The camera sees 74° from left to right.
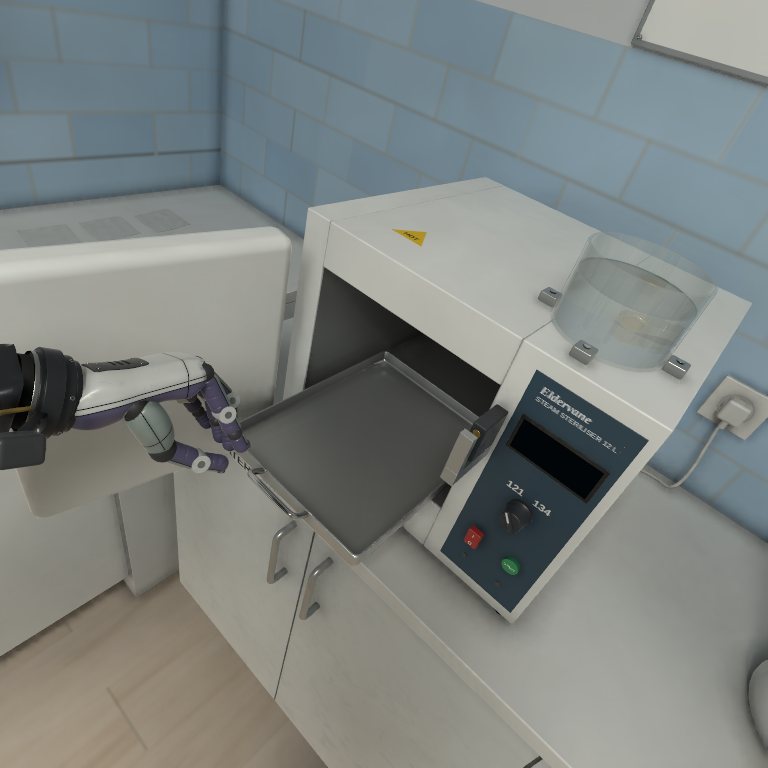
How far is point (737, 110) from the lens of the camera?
2.301 ft

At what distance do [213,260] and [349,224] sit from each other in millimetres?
170

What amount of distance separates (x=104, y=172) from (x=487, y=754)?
1.46 meters

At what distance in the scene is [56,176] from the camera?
3.925 ft

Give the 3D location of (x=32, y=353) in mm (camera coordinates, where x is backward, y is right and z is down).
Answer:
(-349, -243, -21)

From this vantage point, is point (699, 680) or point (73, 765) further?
point (73, 765)

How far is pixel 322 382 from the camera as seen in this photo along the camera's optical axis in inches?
29.73

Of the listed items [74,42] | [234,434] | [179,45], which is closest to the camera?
[234,434]

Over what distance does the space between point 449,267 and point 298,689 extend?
95.2 centimetres

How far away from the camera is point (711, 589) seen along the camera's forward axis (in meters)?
0.78

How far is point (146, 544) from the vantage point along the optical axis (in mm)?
1295

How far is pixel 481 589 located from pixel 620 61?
801 millimetres

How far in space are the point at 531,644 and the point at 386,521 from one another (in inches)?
9.87

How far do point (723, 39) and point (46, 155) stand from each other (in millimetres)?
1322

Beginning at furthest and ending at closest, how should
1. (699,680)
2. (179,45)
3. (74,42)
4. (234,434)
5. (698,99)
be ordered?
(179,45)
(74,42)
(698,99)
(699,680)
(234,434)

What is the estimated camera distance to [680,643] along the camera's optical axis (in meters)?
0.69

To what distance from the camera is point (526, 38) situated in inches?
33.11

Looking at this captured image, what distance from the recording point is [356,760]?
99.4cm

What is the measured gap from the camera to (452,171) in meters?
1.02

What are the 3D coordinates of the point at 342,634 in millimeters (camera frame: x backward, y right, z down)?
(-828, -68, 411)

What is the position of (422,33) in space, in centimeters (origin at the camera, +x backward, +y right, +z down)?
(-95.3, 7.3, -66.2)

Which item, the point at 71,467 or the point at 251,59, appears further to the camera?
the point at 251,59

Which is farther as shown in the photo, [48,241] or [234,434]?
[48,241]
